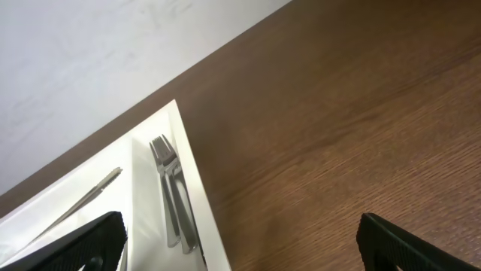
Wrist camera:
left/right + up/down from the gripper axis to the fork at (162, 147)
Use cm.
Left 11.8 cm; down 10.3 cm.
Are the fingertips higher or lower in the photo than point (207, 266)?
Higher.
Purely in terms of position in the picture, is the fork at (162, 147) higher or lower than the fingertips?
Higher.
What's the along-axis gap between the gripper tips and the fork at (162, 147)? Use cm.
26.2 cm.
